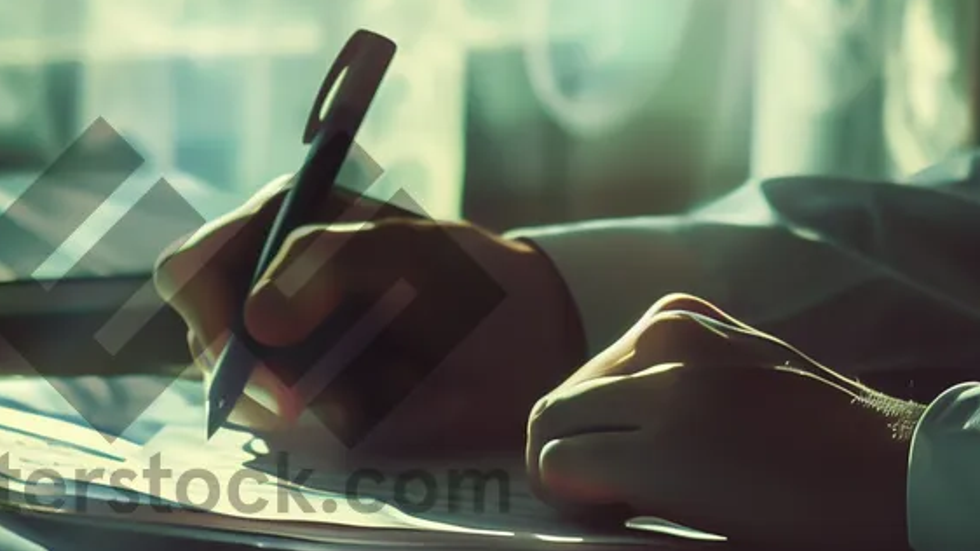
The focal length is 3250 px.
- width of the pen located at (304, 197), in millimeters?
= 14
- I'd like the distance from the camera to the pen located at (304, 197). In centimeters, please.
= 109.9
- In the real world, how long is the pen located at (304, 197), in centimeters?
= 14.5
